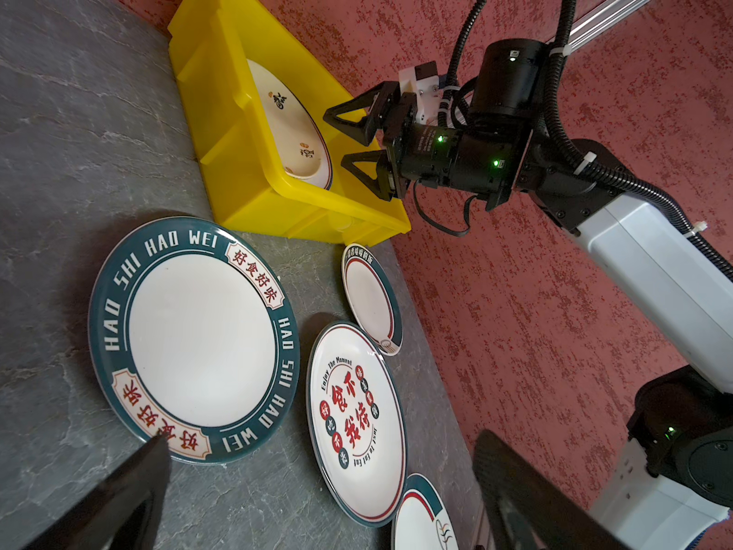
Q1. how far is the yellow plastic bin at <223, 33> in front of gripper along the direction its pointing
Answer in m. No need to be exact.
A1. 0.27 m

Q2. Give the lateral move that would center the gripper on the cream plate at <422, 524>. Answer in m. No need to be exact.
A2. right by 0.13 m

Q3. How far apart sideways are the gripper tips and the teal-rimmed plate at <369, 293>, and in what direction, in m? No need to be exact.
A3. right by 0.08 m

Q4. left/right distance from the fingertips to the HAO SHI HAO WEI plate at <193, 331>
Answer in m. No need to be exact.
A4. left by 0.10 m

Q5. Compute the lateral displacement of the yellow plastic bin from the center of the fingertips. Answer in m. No need to be exact.
A5. left by 0.09 m

Q6. How far is the HAO SHI HAO WEI plate at <193, 331> from where the picture was taken, in m? No need to be exact.
A6. 0.24 m

